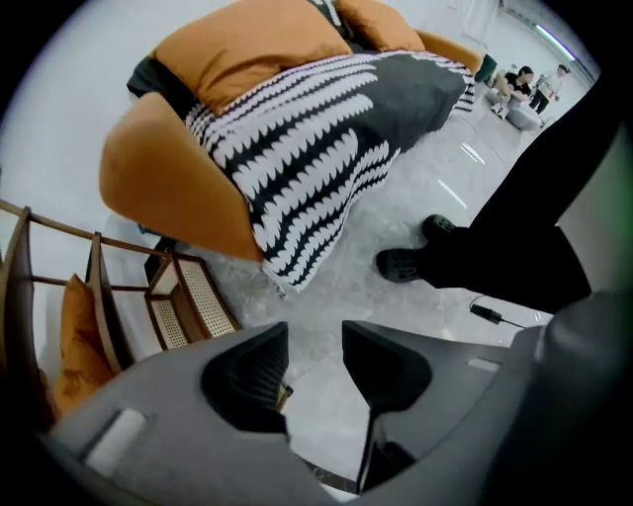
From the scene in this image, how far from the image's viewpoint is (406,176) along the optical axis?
0.62 meters

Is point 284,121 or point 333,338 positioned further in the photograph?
point 333,338

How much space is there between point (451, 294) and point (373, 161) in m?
0.64

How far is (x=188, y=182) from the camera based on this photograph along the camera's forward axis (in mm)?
115

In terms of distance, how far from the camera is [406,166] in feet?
2.06

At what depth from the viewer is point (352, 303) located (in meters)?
0.54

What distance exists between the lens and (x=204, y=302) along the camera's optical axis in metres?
0.44

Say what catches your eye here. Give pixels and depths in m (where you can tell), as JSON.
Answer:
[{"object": "blanket", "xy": [317, 148], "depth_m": 0.222}, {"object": "sofa", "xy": [167, 182]}]

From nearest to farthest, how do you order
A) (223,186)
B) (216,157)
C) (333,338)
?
(223,186) < (216,157) < (333,338)

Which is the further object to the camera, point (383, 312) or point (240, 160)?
point (383, 312)

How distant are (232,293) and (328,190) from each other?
0.57 metres

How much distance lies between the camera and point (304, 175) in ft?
0.77

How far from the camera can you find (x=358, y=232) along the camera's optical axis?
58.7 centimetres

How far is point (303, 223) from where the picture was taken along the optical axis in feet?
0.93

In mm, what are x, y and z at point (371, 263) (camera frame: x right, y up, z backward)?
(216, -46, -564)

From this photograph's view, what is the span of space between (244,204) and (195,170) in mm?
95

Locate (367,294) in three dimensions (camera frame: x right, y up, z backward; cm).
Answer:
(19.6, -16.2, -54.5)

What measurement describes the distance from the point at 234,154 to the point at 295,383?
2.524 ft
